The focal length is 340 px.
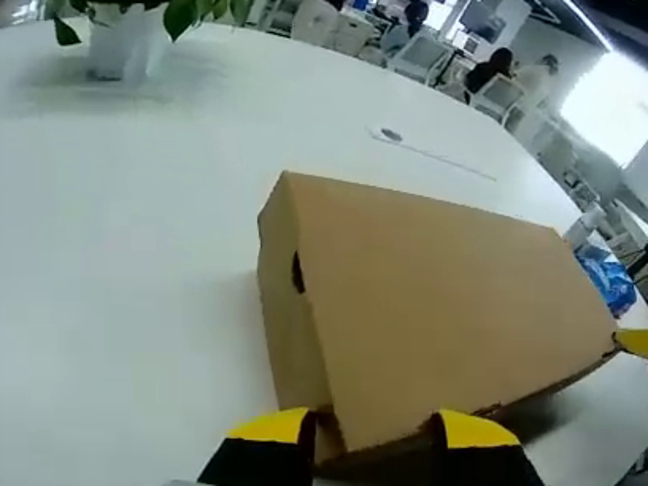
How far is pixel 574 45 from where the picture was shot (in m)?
3.400

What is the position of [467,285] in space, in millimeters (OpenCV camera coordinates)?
(75, 22, 163)

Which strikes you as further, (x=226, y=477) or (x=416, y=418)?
(x=416, y=418)

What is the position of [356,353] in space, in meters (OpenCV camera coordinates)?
(0.012, 0.041, 0.121)

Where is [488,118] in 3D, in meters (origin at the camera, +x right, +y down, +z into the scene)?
(0.606, -0.484, 1.097)

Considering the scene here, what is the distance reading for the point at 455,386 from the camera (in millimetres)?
119

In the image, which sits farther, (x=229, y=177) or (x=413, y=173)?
(x=413, y=173)

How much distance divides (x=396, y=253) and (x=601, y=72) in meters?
5.394

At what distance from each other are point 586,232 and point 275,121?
50.8cm

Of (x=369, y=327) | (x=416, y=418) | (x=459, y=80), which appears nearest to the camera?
(x=416, y=418)

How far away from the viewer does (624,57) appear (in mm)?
2671

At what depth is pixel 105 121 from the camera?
32.7 cm

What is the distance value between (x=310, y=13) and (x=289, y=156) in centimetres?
246.6

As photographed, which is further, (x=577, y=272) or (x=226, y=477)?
(x=577, y=272)

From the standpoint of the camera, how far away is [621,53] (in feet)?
8.854

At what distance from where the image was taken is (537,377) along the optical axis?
13.6 cm

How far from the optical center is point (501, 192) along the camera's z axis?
56.3 cm

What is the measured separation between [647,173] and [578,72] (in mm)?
1876

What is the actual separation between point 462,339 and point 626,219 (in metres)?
2.339

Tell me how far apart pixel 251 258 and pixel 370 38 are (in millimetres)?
2967

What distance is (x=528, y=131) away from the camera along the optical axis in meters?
3.159

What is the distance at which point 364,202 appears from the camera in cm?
18.2

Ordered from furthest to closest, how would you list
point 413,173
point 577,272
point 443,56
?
point 443,56
point 413,173
point 577,272
